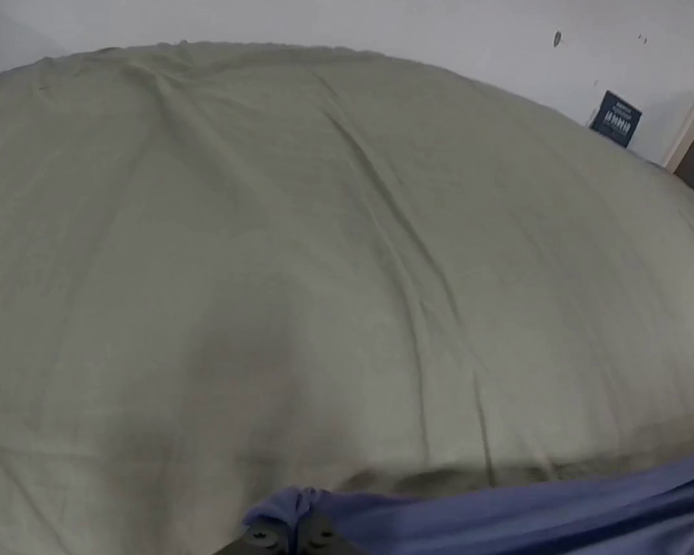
Looking at this photo, what's the depth of the spot at (149,100)? I need it in m.
Roughly 0.348 metres from the viewpoint.

Is the spot at (396,249) nearer to the point the photo was taken from than the spot at (100,486)? True or false?
false

Quick one: depth of the spot at (589,373)? I need it in m.
The camera is 0.203 metres from the spot at (589,373).

0.4 metres: is the spot at (561,379) farther than that from the camera? True or false?
false

What distance separates the spot at (182,230) from the camera? I need it in m.
The camera is 0.208 metres from the spot at (182,230).

